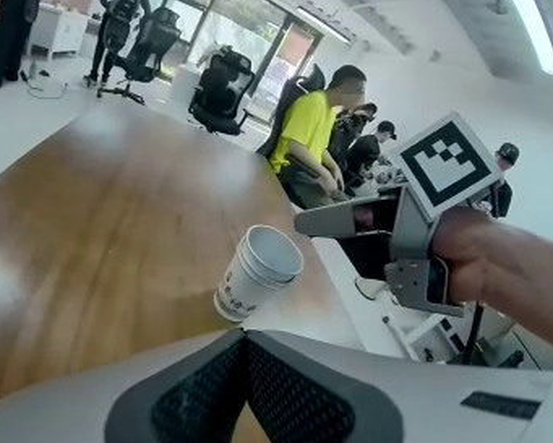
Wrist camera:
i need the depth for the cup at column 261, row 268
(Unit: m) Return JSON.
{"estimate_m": 0.243}
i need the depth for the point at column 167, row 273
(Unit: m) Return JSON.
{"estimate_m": 0.293}
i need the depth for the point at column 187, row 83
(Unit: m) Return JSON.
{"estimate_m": 3.554}
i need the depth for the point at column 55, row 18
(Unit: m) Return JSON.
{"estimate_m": 1.888}
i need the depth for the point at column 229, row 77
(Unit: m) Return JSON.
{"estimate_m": 2.269}
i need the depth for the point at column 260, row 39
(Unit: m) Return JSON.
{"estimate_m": 4.320}
